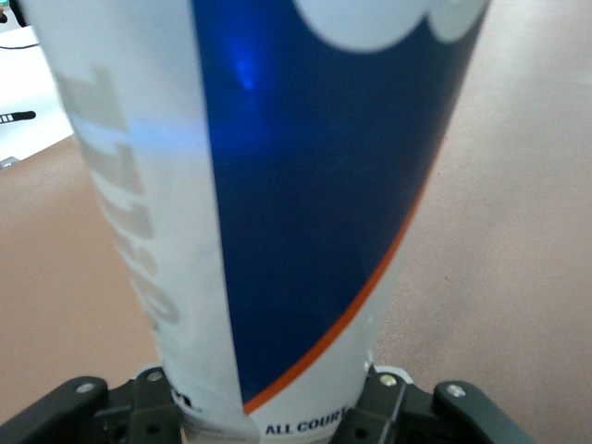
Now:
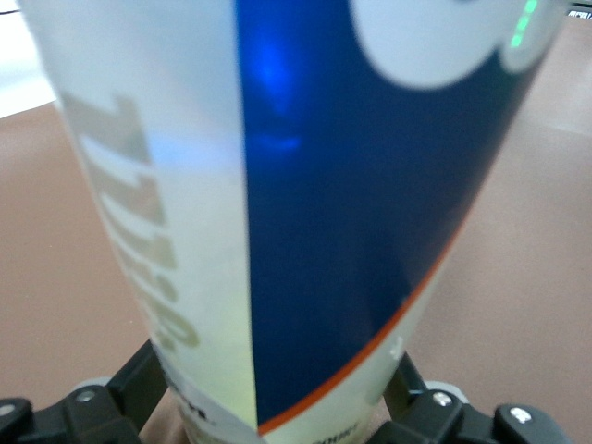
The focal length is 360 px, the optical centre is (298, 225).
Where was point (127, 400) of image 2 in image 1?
on the gripper
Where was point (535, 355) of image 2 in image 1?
out of view
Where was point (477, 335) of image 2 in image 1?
[550, 292]
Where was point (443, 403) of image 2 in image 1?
on the gripper
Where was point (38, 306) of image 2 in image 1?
[133, 298]
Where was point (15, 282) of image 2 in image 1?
[109, 279]
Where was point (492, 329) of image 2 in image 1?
[564, 286]
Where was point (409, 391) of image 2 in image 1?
on the gripper
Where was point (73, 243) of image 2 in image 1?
hidden
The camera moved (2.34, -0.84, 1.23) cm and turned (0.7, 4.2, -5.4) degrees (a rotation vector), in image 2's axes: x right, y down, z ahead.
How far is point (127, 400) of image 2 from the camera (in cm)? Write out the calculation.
Match in image 1: it moves with the camera, so can't triangulate
Depth by eye ≈ 11.5 cm
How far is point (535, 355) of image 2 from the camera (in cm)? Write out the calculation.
Match in image 1: out of view, so can't triangulate
Depth by eye ≈ 19.0 cm
